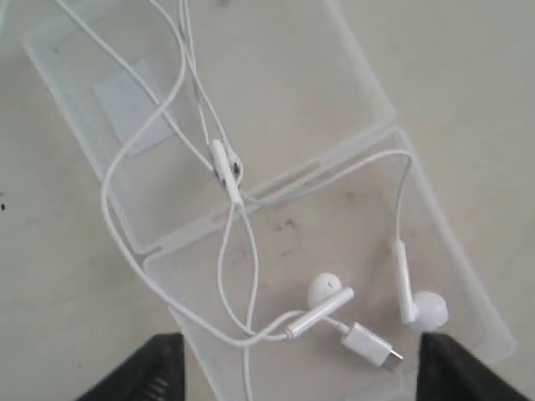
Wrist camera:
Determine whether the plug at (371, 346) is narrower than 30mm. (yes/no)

Yes

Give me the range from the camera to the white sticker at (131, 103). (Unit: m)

Approximately 0.212m

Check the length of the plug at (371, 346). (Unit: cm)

Approximately 2.5cm

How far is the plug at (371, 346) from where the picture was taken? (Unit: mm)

Approximately 210mm

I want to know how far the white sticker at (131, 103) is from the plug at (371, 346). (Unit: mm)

Approximately 137mm

